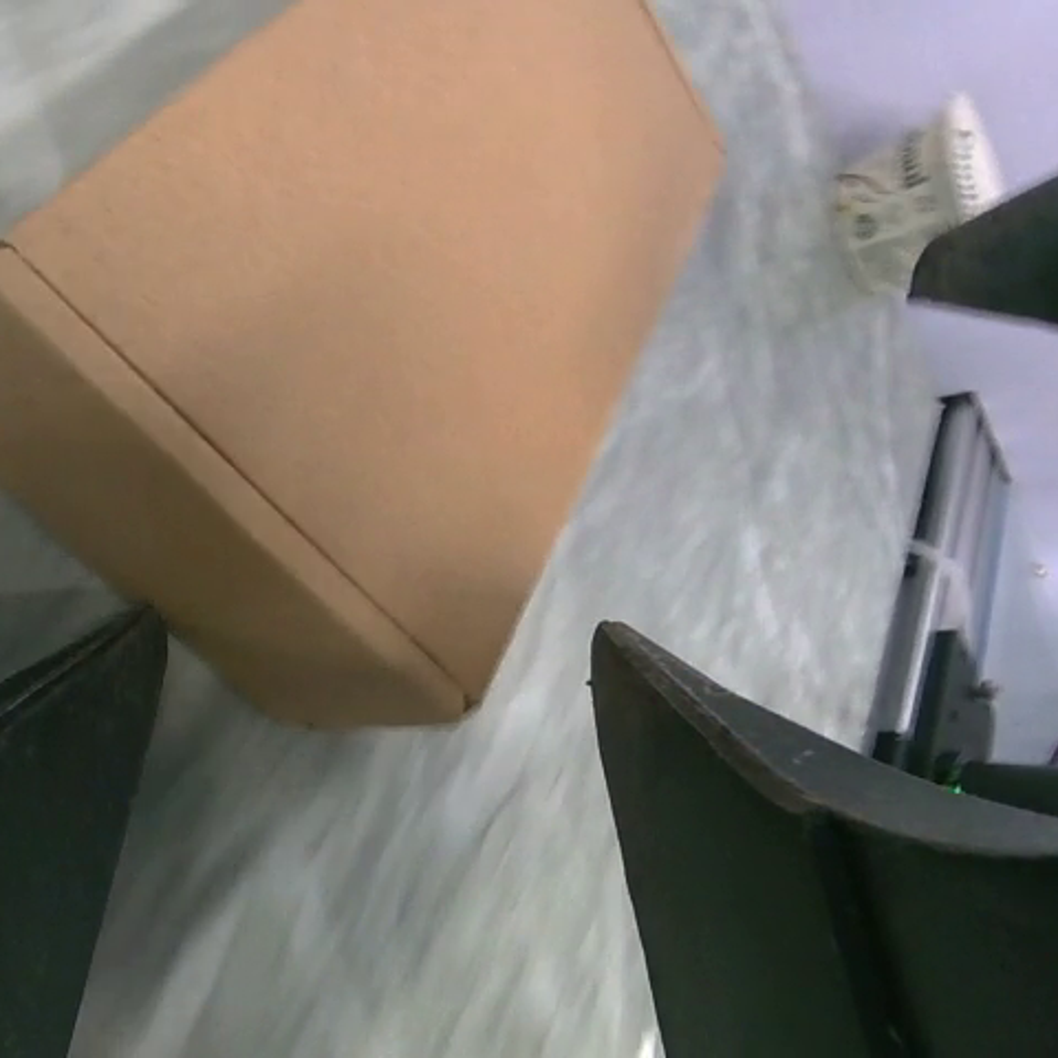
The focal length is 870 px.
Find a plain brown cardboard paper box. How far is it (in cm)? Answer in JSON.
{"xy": [300, 364], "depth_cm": 12.2}
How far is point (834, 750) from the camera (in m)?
0.090
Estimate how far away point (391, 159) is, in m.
0.139
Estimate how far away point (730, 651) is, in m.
0.295
